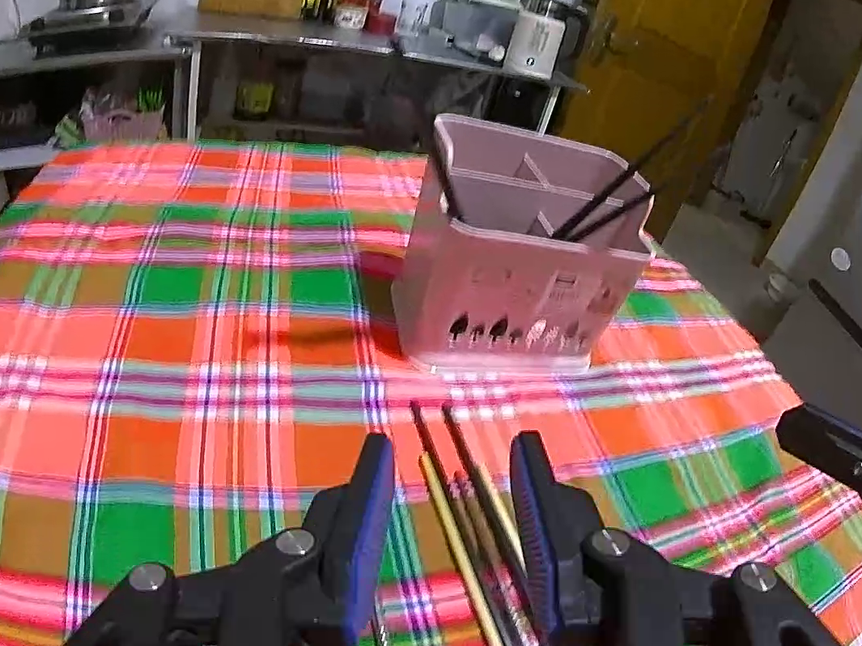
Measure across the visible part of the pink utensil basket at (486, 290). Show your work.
True size ≈ 17.2 cm
Edge pixels: (497, 371), (555, 137)
Apparent size = √((555 - 497)² + (371 - 137)²) = 241 px
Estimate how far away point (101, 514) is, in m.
0.19
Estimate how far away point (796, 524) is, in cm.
29.0
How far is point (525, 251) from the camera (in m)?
0.28
